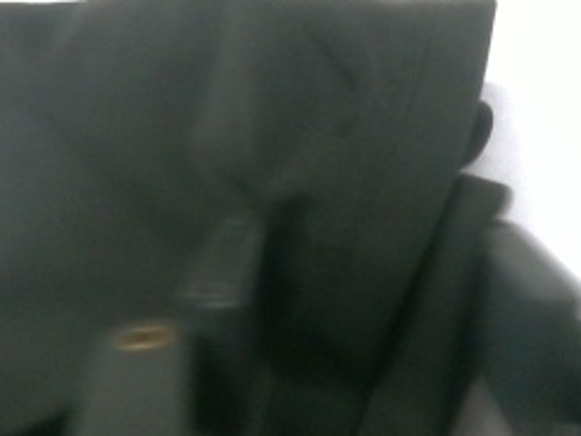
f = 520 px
Find the depth of pixel (x=208, y=184). (Unit: cm) Answer in a sentence. -> Pixel (x=208, y=184) lies at roughly 12.7 cm from the camera.
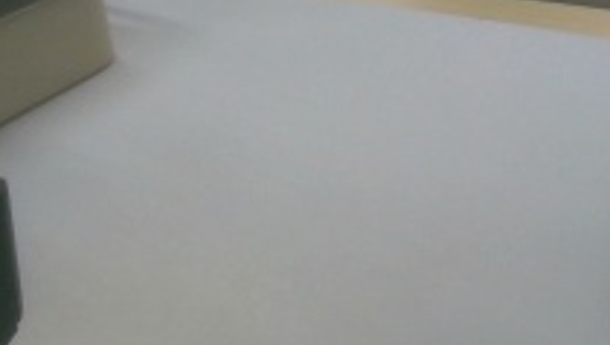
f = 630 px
Find the depth of pixel (x=315, y=273). (Unit: cm) Answer in a sentence. -> Pixel (x=315, y=273) lies at roughly 29.4 cm from the camera.
